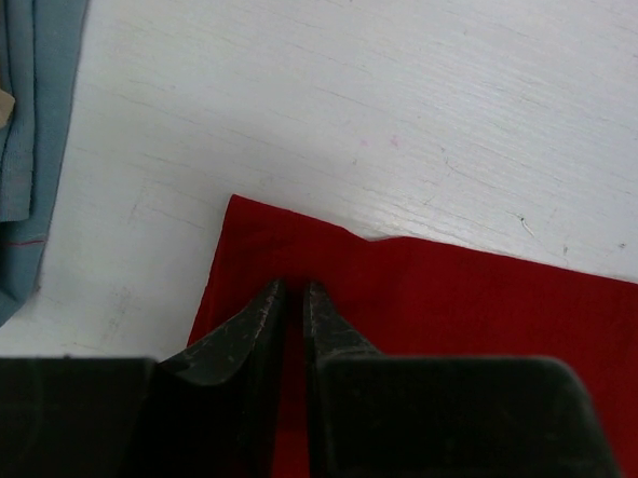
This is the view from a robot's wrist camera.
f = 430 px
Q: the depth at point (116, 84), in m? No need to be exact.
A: 0.15m
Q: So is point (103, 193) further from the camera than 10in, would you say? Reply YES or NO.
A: NO
